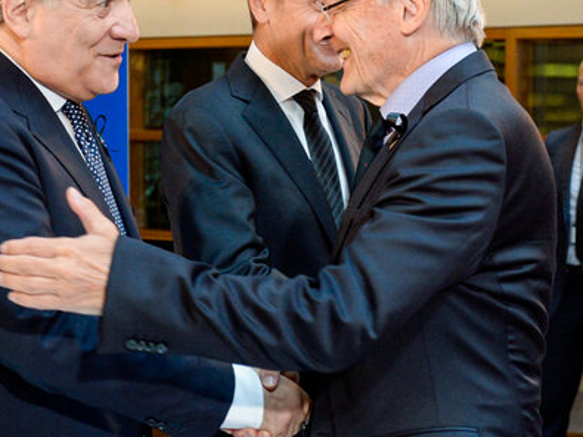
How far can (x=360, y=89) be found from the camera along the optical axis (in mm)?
2122

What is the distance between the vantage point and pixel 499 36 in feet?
29.1

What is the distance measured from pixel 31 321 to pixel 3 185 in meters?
0.20

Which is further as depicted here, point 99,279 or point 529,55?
point 529,55

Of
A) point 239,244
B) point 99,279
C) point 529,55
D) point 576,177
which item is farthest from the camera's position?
point 529,55

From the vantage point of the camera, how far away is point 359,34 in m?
2.05

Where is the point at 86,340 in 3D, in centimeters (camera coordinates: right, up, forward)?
(-31, -19, 190)

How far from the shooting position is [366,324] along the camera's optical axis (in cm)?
176

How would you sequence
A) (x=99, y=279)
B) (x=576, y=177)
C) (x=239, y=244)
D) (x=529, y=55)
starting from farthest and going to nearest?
1. (x=529, y=55)
2. (x=576, y=177)
3. (x=239, y=244)
4. (x=99, y=279)

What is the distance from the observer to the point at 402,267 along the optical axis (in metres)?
1.77

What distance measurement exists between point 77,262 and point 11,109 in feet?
1.30

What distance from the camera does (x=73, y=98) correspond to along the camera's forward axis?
84.6 inches

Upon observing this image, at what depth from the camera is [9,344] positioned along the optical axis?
1834mm

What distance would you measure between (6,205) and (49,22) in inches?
15.9

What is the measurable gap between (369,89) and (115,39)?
445 mm

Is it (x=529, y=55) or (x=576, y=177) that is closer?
(x=576, y=177)

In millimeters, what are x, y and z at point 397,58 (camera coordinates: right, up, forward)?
(169, 256, 2034)

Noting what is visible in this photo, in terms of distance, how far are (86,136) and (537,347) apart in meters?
0.85

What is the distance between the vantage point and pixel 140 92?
10.5 meters

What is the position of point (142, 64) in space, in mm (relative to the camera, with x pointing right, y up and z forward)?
(-1241, 1286, 10461)

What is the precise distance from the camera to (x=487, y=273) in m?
1.88

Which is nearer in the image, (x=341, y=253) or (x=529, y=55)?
(x=341, y=253)

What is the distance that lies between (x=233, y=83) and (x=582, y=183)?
3546 millimetres
